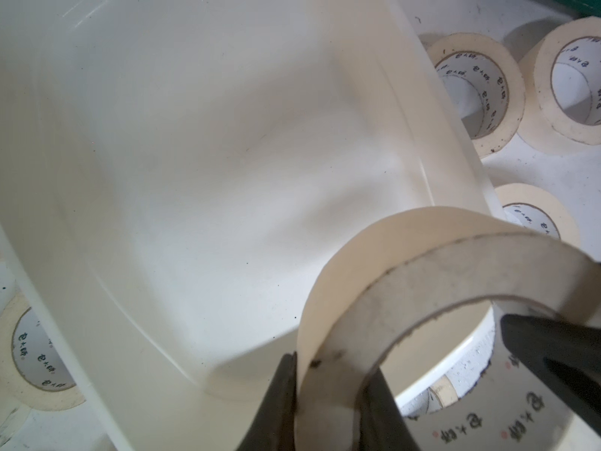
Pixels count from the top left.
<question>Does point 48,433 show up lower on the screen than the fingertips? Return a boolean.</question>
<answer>True</answer>
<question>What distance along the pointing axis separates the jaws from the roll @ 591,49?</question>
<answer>About 237 mm</answer>
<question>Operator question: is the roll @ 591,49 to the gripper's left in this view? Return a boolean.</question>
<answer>False</answer>
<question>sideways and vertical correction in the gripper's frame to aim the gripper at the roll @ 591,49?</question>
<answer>Right 265 mm, up 121 mm</answer>
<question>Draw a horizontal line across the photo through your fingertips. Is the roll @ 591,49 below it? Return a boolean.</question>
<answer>False</answer>
